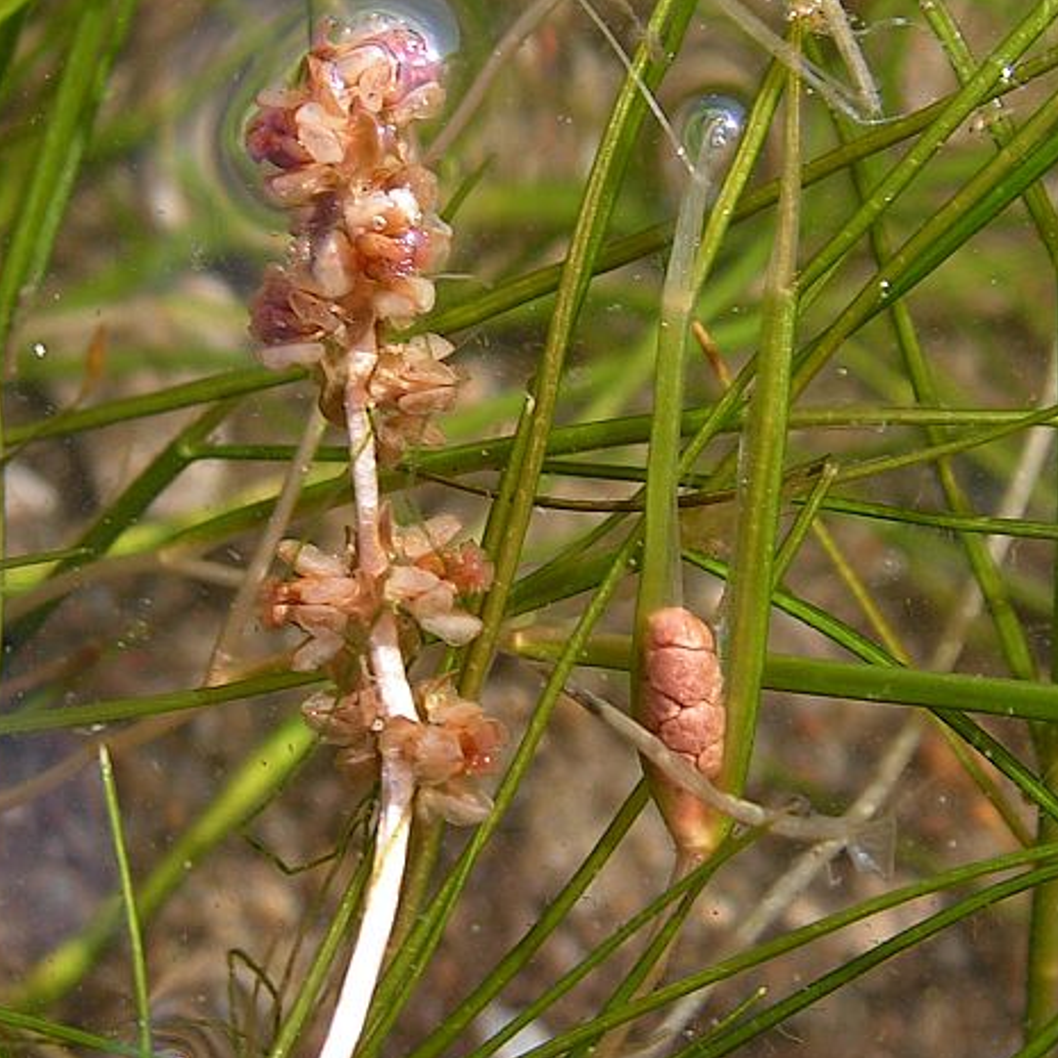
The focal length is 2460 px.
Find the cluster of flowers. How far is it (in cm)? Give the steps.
Location: (401, 385)
Edge pixels: (340, 30), (428, 808)
Size in pixels = √((428 − 340)² + (808 − 30)²) = 783 px
Actual size ≈ 2.9 cm
Distance = focal length × actual size ÷ size in pixels = 2460 × 2.9 ÷ 783 = 9.1 cm
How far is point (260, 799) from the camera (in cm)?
12.5
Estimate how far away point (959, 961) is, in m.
0.127
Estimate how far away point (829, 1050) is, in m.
0.128
